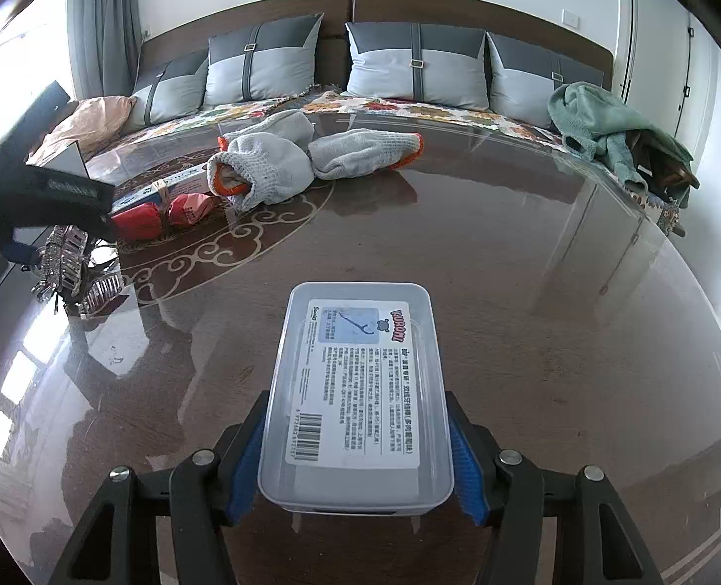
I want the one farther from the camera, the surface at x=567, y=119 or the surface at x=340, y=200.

the surface at x=567, y=119

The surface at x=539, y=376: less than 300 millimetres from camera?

yes

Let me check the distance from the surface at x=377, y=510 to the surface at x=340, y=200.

224 millimetres

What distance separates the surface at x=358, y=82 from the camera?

1000 millimetres

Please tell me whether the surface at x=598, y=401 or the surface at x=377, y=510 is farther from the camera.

the surface at x=598, y=401

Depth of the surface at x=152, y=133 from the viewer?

921 millimetres

